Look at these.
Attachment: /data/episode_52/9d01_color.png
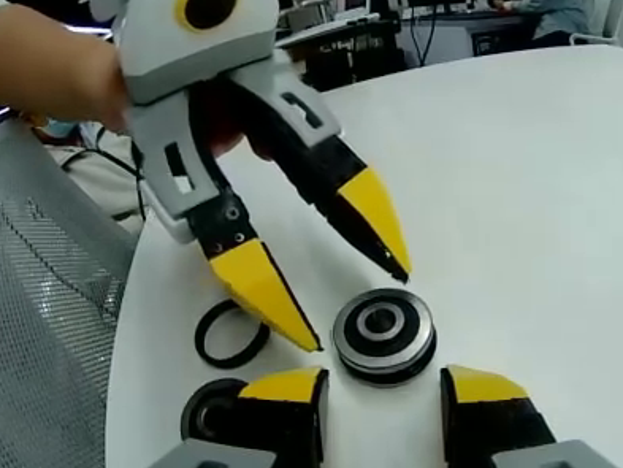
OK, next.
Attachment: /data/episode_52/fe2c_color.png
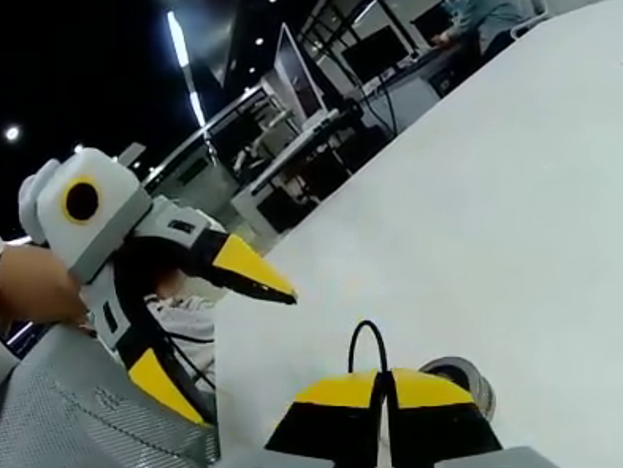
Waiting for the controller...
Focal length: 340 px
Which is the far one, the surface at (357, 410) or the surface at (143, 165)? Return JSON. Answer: {"answer": "surface at (143, 165)"}
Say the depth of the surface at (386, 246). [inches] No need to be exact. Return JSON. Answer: {"answer_in": 12}
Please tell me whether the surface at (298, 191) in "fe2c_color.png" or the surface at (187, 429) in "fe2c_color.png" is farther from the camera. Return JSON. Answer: {"answer": "surface at (298, 191) in \"fe2c_color.png\""}
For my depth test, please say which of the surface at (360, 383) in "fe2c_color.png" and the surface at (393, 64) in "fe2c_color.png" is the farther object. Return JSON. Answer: {"answer": "surface at (393, 64) in \"fe2c_color.png\""}
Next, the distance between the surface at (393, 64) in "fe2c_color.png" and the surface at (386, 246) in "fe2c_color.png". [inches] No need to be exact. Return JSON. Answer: {"answer_in": 103}
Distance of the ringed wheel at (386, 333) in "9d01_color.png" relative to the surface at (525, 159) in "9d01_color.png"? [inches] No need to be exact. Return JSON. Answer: {"answer_in": 8}
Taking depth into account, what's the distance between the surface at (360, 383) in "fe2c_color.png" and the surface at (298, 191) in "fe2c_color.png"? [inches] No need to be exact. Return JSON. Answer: {"answer_in": 146}
